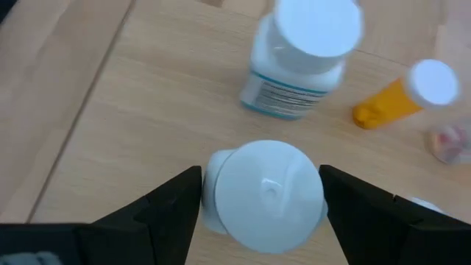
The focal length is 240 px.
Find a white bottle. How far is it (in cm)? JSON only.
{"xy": [310, 34], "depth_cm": 10.0}
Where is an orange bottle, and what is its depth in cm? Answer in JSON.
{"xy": [427, 89], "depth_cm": 12.4}
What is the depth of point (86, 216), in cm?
15.2
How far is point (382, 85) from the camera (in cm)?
19.2
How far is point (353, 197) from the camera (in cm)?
7.9
